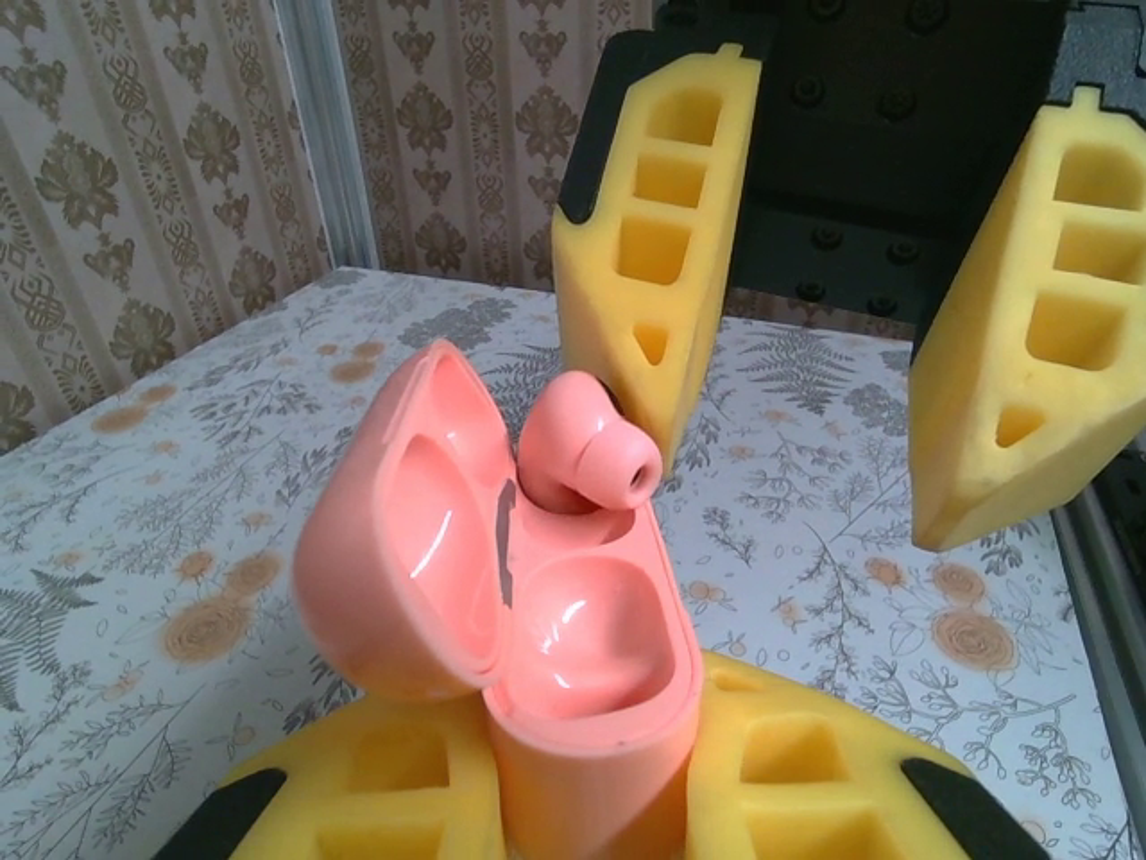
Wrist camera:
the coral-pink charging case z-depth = 62 millimetres
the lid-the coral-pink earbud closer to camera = the lid
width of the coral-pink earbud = 17 millimetres
